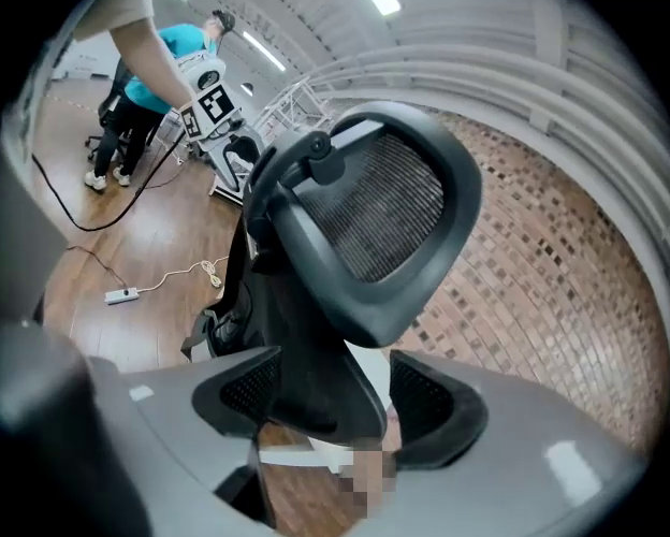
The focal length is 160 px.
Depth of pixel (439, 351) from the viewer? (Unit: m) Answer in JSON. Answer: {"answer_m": 0.644}
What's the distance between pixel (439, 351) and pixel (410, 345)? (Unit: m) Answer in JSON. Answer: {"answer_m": 0.150}
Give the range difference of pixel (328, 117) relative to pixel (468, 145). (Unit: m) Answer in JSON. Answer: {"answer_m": 1.014}
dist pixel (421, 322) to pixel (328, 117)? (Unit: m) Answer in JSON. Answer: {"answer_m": 2.599}
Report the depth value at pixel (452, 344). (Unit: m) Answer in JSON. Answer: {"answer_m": 0.622}
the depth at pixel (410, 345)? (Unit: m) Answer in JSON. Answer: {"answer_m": 0.748}
